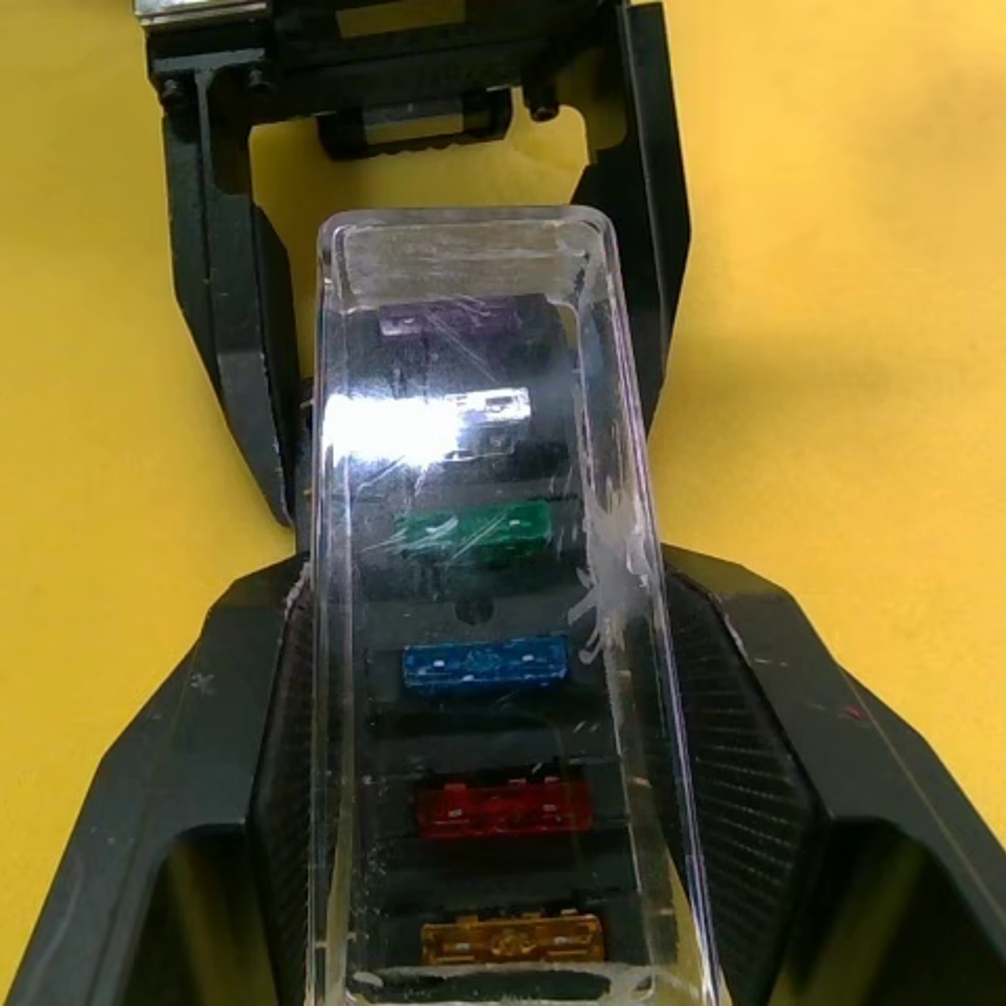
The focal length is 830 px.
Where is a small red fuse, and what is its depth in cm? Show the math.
Pixel: (550, 805)
Opposite edges: (417, 812), (589, 804)
Size in pixels = sqrt((589 - 417)^2 + (812 - 804)^2) = 172 px
Actual size: about 1.7 cm
Depth = focal length * actual size / size in pixels = 830 * 1.7 / 172 = 8.2 cm
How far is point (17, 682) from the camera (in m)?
0.124
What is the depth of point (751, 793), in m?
0.067
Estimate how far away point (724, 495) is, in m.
0.137
